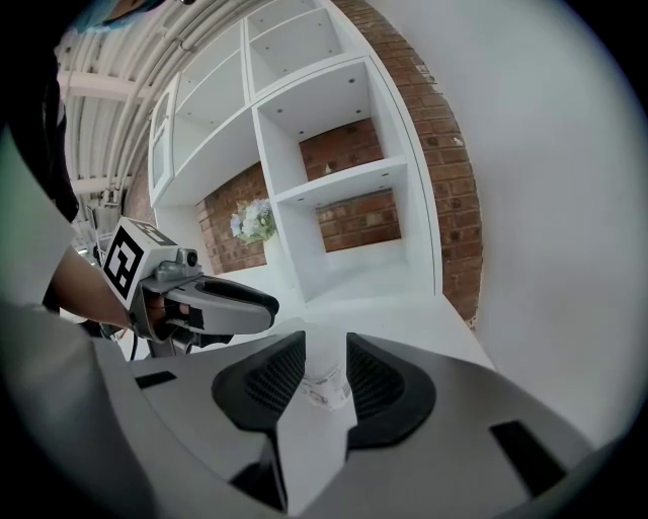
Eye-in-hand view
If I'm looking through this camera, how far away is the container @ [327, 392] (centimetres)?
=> 10 centimetres
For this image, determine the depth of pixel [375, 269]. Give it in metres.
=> 0.45 metres
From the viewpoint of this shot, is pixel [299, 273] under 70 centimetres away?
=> Yes
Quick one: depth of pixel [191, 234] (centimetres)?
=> 68 centimetres
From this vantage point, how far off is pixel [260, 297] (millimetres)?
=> 193 millimetres
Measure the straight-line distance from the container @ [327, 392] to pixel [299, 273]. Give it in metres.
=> 0.25 metres
